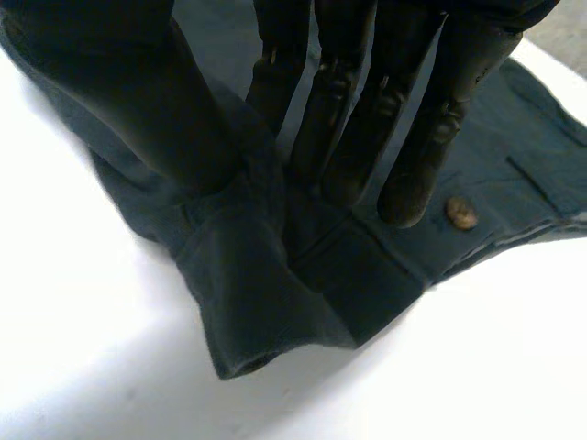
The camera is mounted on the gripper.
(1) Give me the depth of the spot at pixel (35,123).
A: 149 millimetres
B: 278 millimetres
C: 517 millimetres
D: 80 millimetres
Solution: A
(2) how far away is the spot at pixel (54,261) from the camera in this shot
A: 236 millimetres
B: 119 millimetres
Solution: B
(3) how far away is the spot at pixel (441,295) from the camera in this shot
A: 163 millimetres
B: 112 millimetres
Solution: A
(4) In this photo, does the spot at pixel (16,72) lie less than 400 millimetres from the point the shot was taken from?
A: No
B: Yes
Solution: B
